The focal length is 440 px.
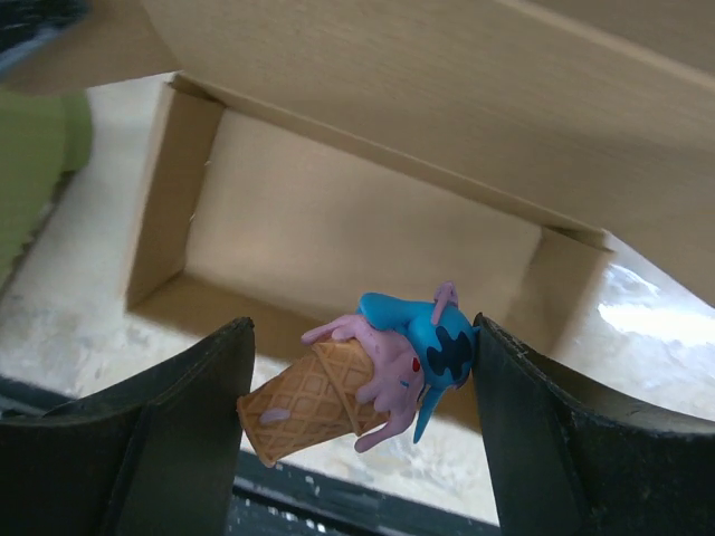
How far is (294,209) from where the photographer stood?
0.260 meters

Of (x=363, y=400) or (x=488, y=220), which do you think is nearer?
(x=363, y=400)

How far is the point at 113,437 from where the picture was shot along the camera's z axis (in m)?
0.063

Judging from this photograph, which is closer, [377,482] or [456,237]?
[456,237]

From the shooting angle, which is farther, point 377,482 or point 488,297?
point 377,482

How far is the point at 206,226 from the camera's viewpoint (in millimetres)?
265

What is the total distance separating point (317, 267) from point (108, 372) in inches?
8.59

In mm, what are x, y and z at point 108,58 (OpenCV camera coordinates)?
(-77, -65, 130)

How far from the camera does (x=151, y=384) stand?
88 millimetres

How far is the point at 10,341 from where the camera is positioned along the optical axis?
15.40 inches

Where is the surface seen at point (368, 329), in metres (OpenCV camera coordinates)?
(0.000, 0.016, 0.126)

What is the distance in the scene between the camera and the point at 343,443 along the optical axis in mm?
290

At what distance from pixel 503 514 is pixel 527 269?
139 millimetres

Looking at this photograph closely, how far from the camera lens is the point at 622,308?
0.215 m

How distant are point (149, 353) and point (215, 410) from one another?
0.265m

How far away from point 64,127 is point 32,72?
198 millimetres

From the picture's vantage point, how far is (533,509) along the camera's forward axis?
0.090 m

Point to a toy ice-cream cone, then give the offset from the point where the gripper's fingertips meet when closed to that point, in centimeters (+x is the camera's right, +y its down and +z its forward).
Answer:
[325,395], offset (-1.0, 1.5, -3.2)
